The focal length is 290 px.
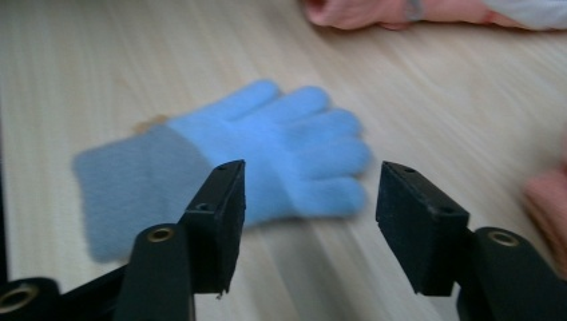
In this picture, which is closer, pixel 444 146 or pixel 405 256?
pixel 405 256

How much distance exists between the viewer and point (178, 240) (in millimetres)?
62

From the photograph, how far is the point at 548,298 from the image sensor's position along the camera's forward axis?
0.158ft

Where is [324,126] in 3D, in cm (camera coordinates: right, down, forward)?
(2.0, -1.7, 14.5)

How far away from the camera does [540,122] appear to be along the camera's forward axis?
0.147 metres

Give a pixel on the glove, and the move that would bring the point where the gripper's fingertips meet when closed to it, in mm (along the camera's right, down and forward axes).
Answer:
(254, 161), offset (-22, -6, 22)

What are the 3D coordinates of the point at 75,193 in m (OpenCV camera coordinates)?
(-0.105, 0.017, 0.146)

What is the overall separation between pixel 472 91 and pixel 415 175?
109 millimetres

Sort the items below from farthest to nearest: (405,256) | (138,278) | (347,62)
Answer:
(347,62)
(405,256)
(138,278)

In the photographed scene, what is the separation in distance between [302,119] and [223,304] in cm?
9.1

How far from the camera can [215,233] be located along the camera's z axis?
0.217 feet

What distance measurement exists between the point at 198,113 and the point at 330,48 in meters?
0.089

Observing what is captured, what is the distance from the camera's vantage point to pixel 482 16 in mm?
165

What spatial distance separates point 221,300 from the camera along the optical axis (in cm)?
12.0

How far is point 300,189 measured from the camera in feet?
0.420

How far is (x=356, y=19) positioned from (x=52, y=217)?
0.187 meters

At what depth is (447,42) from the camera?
175mm
